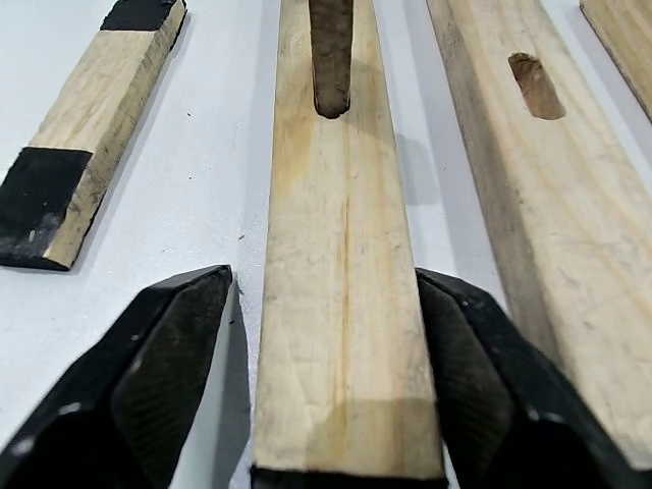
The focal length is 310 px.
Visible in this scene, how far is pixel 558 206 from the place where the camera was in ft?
0.29

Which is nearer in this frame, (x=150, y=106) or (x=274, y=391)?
(x=274, y=391)

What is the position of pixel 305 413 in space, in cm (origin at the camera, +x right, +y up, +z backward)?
(-0.4, -3.2, -6.5)

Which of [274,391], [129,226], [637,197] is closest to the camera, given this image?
[274,391]

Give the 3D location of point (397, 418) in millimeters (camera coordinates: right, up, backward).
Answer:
(15, -33, -64)

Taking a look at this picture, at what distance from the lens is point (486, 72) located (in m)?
0.12

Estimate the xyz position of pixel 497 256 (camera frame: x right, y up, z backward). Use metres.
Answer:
(0.057, 0.001, -0.103)

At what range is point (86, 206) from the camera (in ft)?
0.35

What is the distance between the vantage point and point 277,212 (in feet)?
0.28

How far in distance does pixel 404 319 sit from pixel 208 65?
0.15 metres

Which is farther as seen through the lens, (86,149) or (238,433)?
(86,149)

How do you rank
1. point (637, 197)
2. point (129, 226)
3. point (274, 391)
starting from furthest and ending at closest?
point (129, 226), point (637, 197), point (274, 391)

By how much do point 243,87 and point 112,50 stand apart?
2.28 inches

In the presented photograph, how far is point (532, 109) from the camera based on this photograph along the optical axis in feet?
0.38

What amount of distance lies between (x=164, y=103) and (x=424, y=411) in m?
0.15

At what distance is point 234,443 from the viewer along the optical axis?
3.37 inches

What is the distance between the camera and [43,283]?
0.10 metres

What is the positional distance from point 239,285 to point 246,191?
0.126 feet

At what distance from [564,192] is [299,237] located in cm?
7.8

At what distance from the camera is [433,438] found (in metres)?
0.06

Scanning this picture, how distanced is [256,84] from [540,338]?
148 millimetres

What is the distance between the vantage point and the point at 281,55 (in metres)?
0.11
